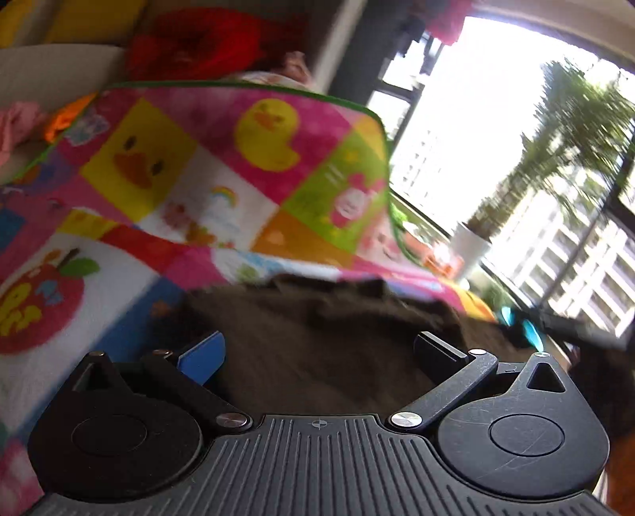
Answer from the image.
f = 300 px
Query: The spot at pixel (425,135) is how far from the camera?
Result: 95.9in.
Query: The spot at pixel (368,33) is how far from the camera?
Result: 32.2in.
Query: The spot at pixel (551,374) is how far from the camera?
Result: 2.8in.
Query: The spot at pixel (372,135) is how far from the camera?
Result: 20.2in.
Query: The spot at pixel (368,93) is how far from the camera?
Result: 42.2in.
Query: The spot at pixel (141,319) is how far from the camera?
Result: 8.1in.
